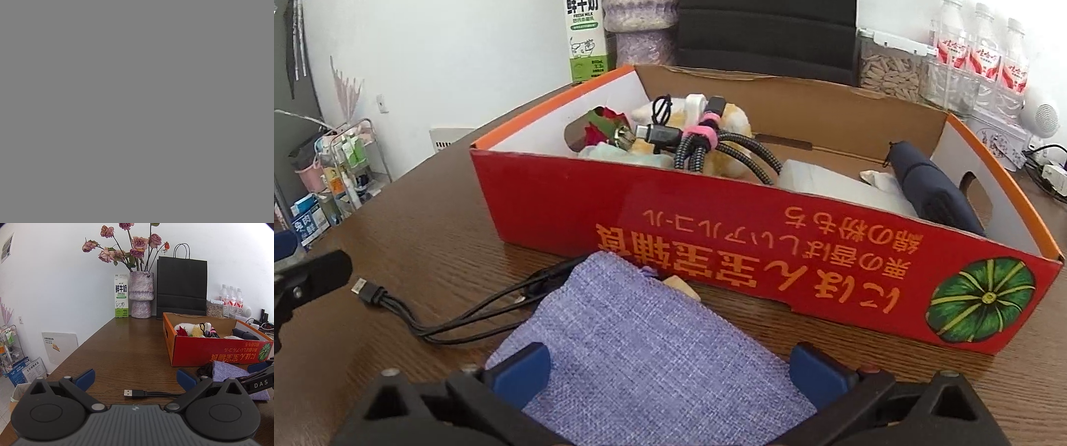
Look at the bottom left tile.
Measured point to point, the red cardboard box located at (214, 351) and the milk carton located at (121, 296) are 54 centimetres apart.
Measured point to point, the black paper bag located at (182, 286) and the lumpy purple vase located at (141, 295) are 21 centimetres apart.
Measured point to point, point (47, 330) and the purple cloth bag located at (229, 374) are 122 centimetres apart.
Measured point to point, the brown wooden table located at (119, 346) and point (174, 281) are 44 centimetres apart.
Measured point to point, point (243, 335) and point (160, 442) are 42 centimetres apart.
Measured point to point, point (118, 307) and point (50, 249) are 79 centimetres apart.
